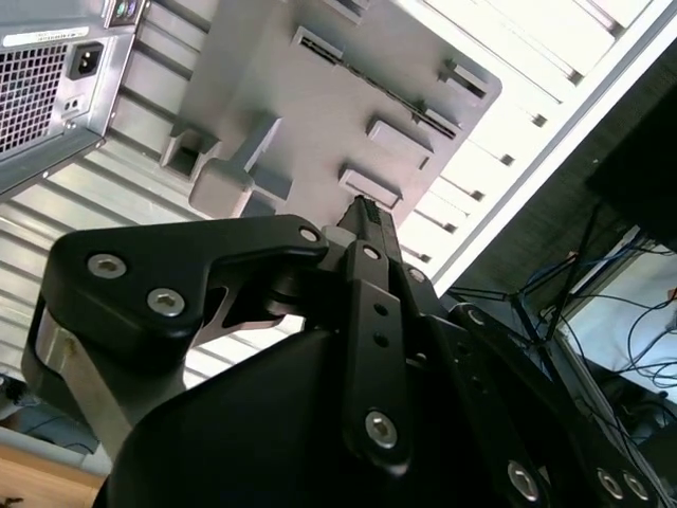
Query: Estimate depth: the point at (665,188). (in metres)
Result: The depth is 0.997m.
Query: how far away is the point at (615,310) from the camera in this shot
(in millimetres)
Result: Around 1297mm.
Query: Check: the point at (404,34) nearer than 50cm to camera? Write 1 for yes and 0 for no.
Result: 1
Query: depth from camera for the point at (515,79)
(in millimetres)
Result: I'd say 330mm.
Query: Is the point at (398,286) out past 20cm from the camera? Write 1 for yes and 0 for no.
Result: 0
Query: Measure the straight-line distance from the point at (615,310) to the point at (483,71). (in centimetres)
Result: 127.7cm or so.
